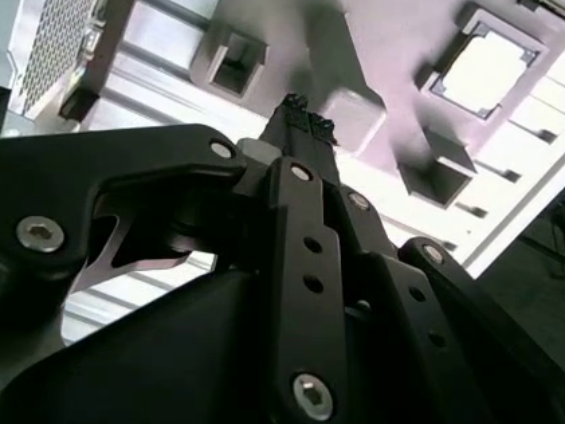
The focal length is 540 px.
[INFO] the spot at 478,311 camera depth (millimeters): 108
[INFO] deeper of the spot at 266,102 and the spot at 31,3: spot at 266,102
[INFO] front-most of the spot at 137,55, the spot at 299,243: spot at 299,243
